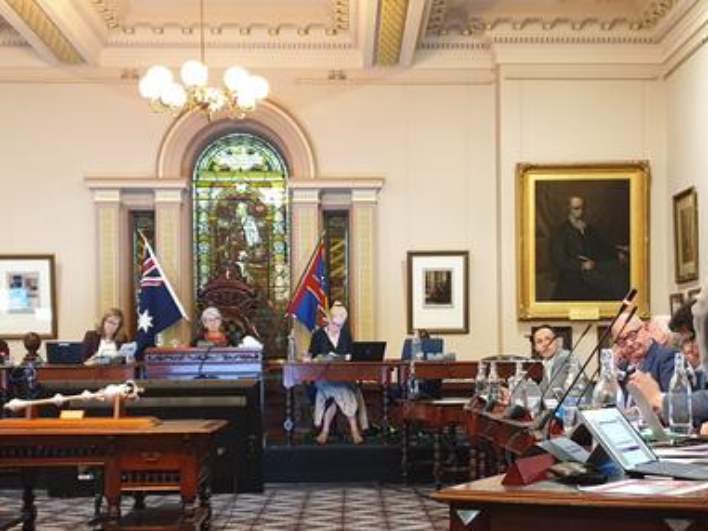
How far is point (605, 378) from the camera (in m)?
4.191
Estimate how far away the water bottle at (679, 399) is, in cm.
382.4
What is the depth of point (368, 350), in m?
11.273
